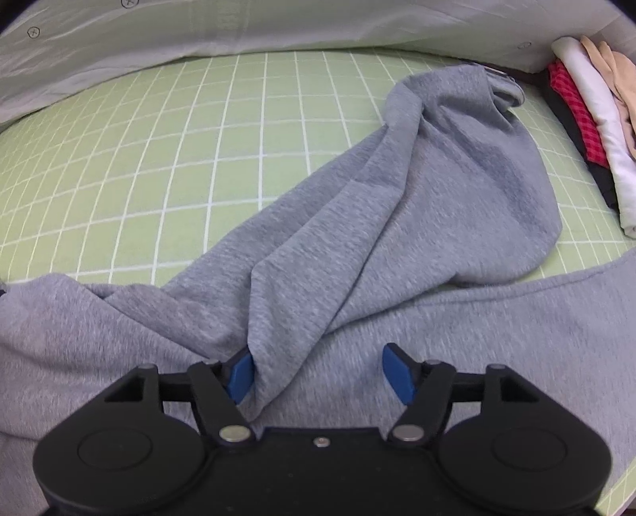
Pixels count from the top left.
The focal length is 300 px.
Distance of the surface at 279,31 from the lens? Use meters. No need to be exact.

In camera coordinates, the surface at 279,31 has a depth of 0.28 m.

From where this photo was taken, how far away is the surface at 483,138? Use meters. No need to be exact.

Relative to the camera, the surface at 483,138 sits at a depth of 0.23 m.

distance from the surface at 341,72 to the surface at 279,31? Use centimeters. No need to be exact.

Taking depth into account, the surface at 341,72 and the surface at 279,31 are 11 cm apart.

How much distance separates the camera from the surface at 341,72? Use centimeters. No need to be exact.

The surface at 341,72 is at a depth of 29 cm.

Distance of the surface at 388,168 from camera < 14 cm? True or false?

false

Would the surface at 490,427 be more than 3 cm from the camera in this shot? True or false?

true

